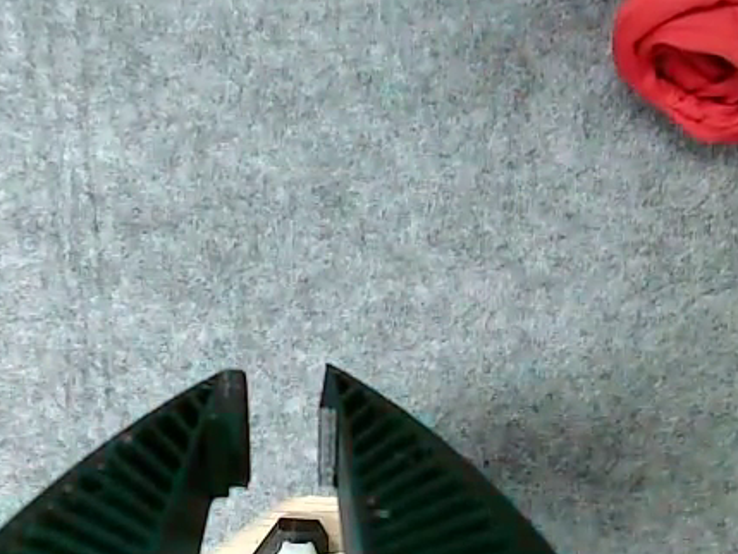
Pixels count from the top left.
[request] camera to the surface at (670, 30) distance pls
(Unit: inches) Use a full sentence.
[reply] From the viewpoint of this photo, the surface at (670, 30) is 7.5 in away.
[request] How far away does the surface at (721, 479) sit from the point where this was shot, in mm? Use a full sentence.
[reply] The range from the camera to the surface at (721, 479) is 268 mm.
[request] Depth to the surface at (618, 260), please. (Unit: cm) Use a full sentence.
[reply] The distance from the camera to the surface at (618, 260) is 24.2 cm.
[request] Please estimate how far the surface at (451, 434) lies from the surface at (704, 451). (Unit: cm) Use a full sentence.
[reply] The surface at (451, 434) and the surface at (704, 451) are 8.0 cm apart.
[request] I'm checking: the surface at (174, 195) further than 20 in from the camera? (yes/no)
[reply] No
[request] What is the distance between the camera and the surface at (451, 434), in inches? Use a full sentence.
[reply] The distance between the lens and the surface at (451, 434) is 10.0 in.
